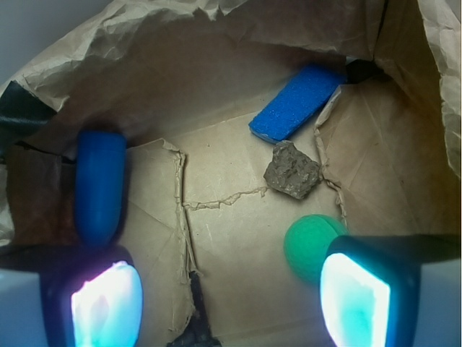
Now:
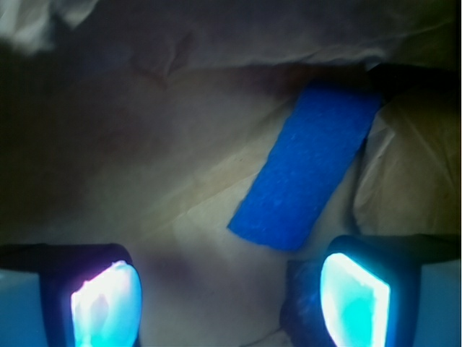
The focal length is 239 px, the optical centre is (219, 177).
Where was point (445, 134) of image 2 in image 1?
[381, 107]
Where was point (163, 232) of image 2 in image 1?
[211, 128]
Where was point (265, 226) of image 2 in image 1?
[268, 126]
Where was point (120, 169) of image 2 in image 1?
[197, 88]
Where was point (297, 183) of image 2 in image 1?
[289, 109]
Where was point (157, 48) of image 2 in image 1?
[238, 27]
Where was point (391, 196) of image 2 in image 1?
[340, 134]
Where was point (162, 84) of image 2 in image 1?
[233, 46]
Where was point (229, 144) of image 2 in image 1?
[258, 89]
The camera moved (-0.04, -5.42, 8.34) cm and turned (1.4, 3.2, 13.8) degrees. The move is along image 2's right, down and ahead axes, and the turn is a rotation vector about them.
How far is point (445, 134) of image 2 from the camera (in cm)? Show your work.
Same point in image 1: (381, 107)
Lens distortion: too large to triangulate
Estimated depth ≈ 9.0 cm
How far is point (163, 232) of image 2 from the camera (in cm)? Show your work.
Same point in image 1: (211, 128)
Lens distortion: small
Without the rotation = (211, 128) rotated by (-1.4, -3.2, -13.8) degrees = (187, 139)
Parallax in y = 139 - 232 = -93 px
Pixels from centre = 139 - 177 = -38 px
Depth = (focal length · move down - pixels from centre · move ahead) / parallax = (239 · (-5.42) - (-38) · 8.34) / (-93) = (-1295.38 - (-316.92)) / (-93) = -978.46 / (-93) = 10.5 cm
